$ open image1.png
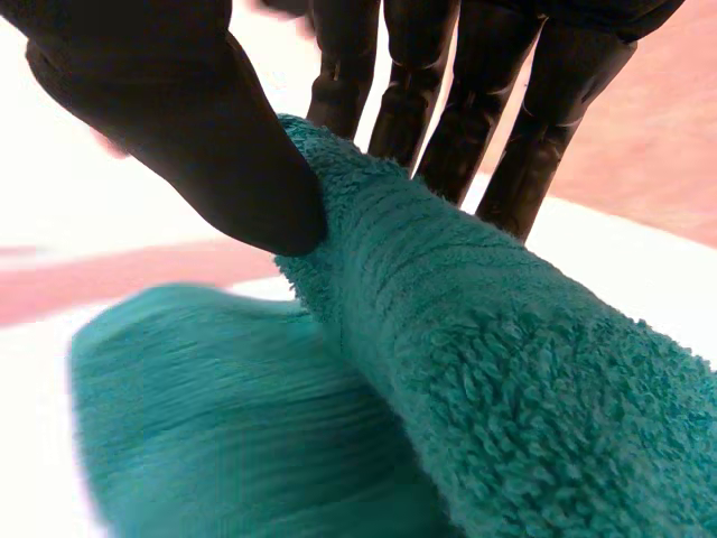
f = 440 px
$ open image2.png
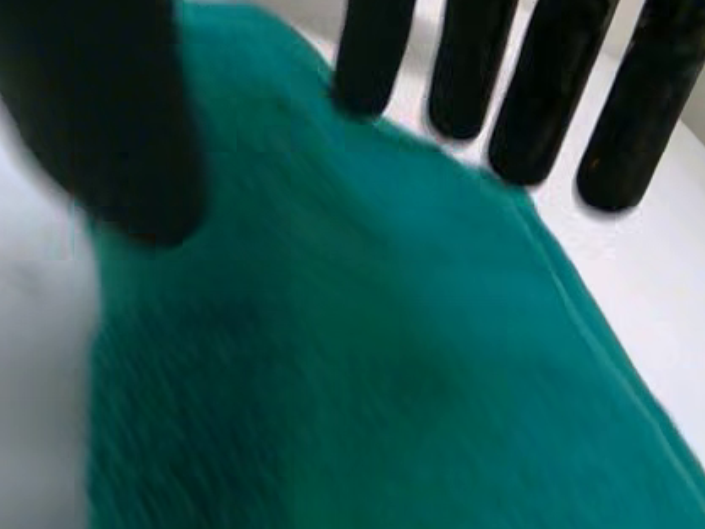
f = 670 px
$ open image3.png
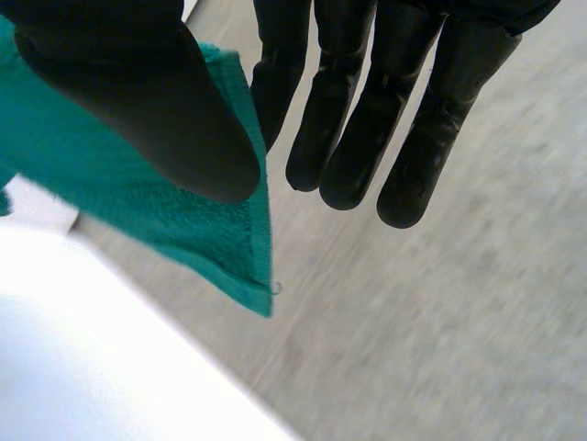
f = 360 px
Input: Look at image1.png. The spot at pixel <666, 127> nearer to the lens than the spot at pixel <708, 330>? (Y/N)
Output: N
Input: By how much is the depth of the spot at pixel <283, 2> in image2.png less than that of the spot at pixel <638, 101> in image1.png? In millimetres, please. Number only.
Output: 217
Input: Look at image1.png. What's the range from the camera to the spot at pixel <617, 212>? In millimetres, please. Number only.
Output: 605
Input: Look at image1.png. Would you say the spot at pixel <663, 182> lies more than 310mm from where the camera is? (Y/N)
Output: Y
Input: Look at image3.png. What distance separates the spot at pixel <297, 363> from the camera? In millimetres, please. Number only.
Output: 604
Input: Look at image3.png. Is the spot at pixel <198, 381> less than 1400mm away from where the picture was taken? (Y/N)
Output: Y
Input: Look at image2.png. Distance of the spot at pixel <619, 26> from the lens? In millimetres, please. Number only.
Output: 775
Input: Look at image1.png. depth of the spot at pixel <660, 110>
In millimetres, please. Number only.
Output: 550
